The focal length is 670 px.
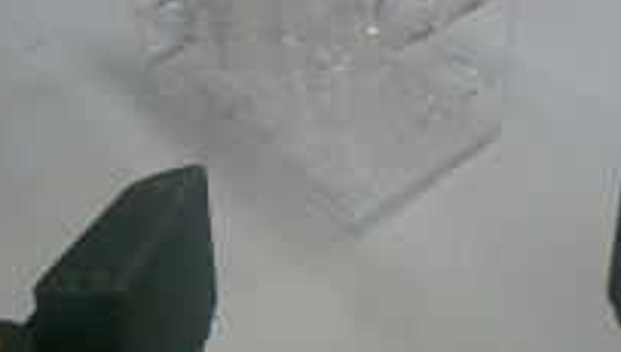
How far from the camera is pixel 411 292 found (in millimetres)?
219

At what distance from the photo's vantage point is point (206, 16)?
0.269 meters

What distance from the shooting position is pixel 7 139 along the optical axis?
30.0 centimetres

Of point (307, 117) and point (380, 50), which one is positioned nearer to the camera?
point (380, 50)

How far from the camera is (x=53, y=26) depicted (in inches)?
14.33

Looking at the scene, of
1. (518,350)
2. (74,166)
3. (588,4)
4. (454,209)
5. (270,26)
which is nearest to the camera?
(518,350)

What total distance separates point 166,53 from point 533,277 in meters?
0.206

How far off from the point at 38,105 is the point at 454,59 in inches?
7.41

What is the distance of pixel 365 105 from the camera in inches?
8.99

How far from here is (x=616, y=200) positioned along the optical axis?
0.783 ft

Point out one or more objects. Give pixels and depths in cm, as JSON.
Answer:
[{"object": "rack", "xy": [393, 50], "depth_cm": 20.2}]

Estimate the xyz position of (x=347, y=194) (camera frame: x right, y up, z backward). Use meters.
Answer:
(0.014, -0.007, -0.249)

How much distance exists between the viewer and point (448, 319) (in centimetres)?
21.0

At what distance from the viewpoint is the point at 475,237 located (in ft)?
0.766

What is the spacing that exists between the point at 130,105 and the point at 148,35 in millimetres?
54

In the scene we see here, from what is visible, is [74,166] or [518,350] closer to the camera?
[518,350]

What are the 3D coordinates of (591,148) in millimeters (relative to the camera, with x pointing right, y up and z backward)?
(113, 11, -260)

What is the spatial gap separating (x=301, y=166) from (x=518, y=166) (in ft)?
0.281
